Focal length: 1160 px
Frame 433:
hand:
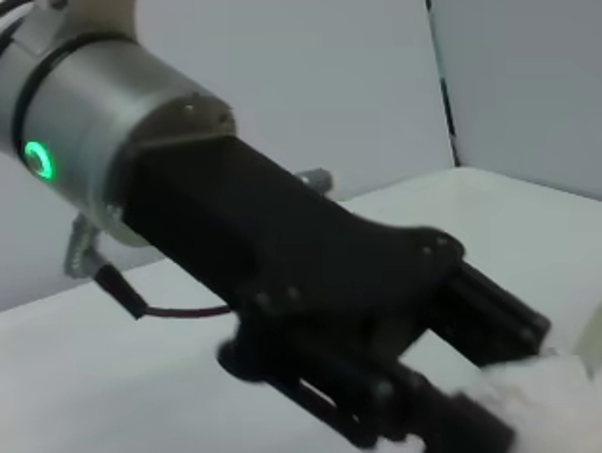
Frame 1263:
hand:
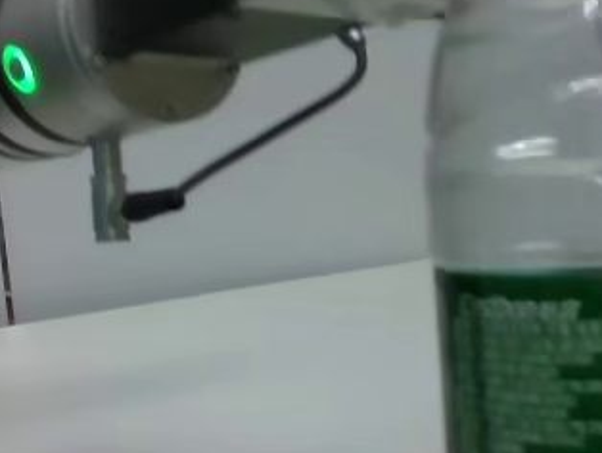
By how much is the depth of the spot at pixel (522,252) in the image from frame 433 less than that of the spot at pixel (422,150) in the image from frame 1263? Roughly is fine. 15 centimetres
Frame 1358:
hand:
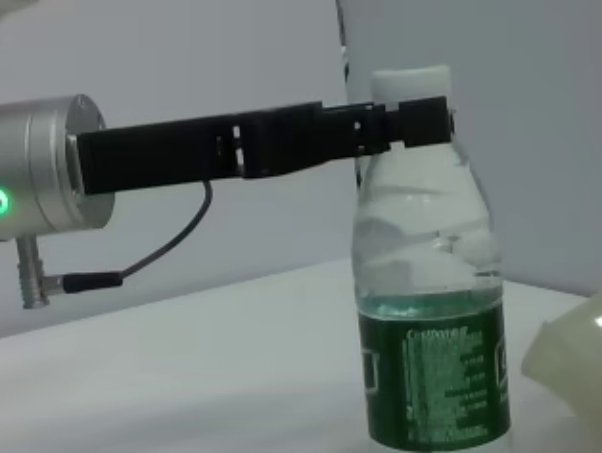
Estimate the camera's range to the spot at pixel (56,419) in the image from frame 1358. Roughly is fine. 67 centimetres
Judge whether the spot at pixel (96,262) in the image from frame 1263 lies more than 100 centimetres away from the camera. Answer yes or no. No
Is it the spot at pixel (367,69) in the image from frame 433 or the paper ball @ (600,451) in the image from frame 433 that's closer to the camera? The paper ball @ (600,451) in the image from frame 433
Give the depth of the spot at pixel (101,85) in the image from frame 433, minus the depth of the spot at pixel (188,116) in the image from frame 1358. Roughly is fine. -57 centimetres
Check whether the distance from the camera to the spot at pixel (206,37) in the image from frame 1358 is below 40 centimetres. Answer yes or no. No
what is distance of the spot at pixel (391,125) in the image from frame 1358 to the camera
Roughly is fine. 43 centimetres
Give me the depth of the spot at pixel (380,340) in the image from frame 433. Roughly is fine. 33 centimetres
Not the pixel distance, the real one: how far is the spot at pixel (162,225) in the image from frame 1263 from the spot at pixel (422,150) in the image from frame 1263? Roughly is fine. 21 centimetres
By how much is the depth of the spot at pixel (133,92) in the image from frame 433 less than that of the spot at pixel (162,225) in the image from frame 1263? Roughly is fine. 48 centimetres
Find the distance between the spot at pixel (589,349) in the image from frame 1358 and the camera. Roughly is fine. 53 centimetres
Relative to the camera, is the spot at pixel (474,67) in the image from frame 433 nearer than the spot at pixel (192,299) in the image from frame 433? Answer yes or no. No
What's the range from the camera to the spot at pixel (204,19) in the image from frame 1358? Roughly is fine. 93 centimetres
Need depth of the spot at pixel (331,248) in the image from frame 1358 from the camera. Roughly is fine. 101 centimetres
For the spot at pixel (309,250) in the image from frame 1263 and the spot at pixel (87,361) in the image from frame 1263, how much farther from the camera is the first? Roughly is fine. 17 centimetres
